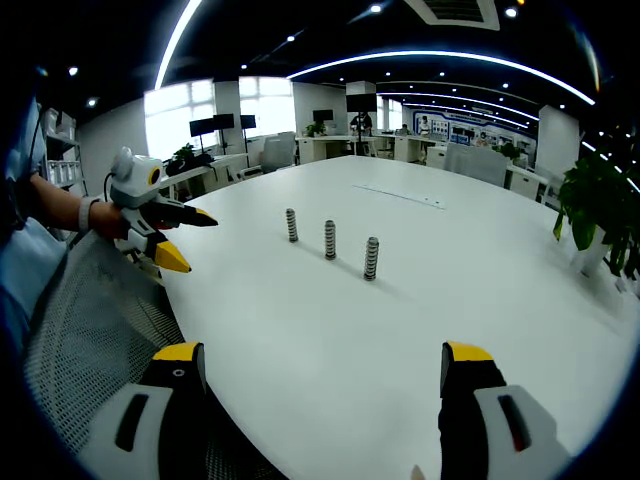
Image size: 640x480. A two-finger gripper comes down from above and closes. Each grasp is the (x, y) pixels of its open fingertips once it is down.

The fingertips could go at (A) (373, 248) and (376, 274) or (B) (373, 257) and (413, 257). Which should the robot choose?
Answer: A

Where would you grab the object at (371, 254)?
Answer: [[363, 248], [380, 273]]

